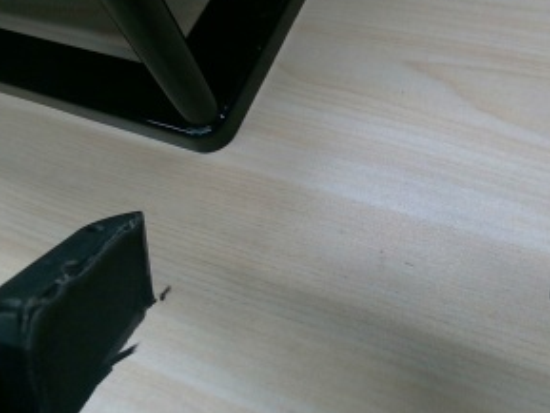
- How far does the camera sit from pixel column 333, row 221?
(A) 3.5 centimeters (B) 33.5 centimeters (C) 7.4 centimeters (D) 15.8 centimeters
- D
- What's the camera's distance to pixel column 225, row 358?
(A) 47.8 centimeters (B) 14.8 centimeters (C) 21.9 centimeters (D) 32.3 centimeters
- B
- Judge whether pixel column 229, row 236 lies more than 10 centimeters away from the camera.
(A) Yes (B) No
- A
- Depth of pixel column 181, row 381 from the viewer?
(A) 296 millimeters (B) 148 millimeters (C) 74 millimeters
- B
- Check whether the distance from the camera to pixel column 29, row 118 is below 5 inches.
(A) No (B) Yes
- A
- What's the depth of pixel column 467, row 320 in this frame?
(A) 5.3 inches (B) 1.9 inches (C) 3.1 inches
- A
